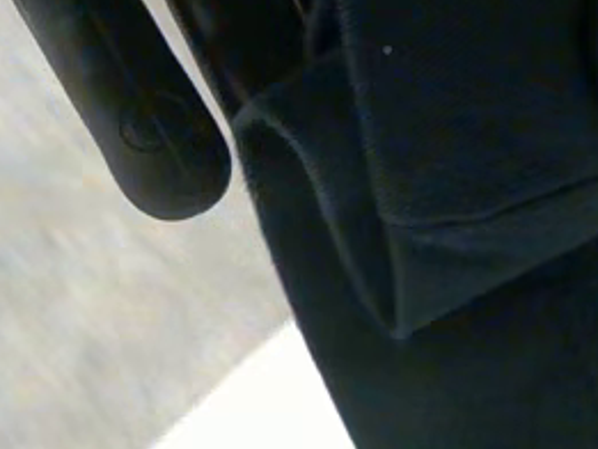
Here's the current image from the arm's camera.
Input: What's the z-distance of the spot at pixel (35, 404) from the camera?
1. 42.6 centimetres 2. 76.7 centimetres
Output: 2. 76.7 centimetres
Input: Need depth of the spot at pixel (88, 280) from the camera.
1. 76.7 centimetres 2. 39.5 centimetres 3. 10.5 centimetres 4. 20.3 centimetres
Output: 1. 76.7 centimetres
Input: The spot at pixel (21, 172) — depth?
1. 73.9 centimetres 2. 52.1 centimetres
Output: 1. 73.9 centimetres
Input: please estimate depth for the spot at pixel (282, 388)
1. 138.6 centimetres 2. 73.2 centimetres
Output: 2. 73.2 centimetres
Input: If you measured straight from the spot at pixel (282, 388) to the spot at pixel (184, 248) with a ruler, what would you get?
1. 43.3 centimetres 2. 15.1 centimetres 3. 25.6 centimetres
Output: 2. 15.1 centimetres
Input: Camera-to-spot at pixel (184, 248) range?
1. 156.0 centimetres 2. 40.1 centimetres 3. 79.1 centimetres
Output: 3. 79.1 centimetres
